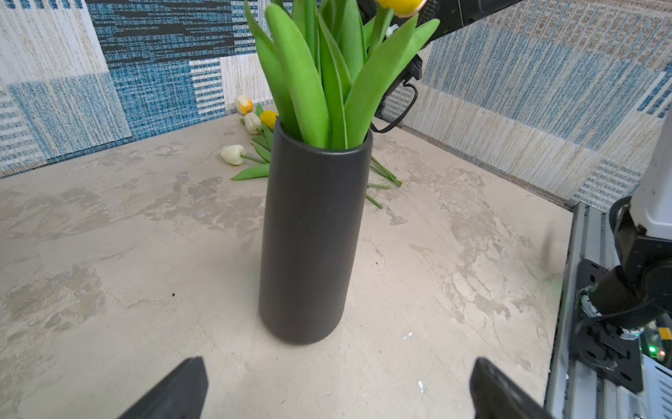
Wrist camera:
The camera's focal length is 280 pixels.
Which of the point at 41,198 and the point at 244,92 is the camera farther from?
The point at 244,92 lies farther out.
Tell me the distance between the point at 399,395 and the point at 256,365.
roughly 146 mm
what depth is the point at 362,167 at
It's 190 mm away.
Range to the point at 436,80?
That's 704 mm.
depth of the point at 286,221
Roughly 204 mm from the viewpoint.
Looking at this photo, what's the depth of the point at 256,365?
Approximately 276 mm.
